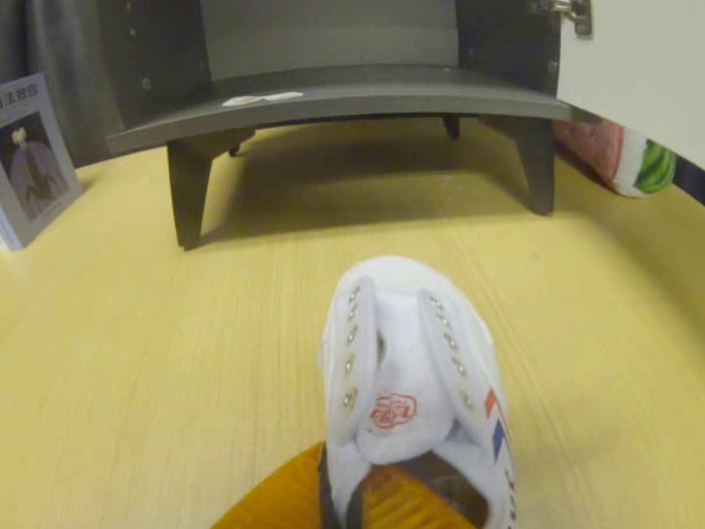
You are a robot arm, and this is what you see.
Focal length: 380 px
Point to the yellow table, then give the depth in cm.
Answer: (55, 368), 20.2 centimetres
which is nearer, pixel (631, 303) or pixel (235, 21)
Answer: pixel (631, 303)
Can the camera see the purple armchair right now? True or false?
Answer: False.
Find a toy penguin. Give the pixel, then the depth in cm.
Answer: Not in the image.
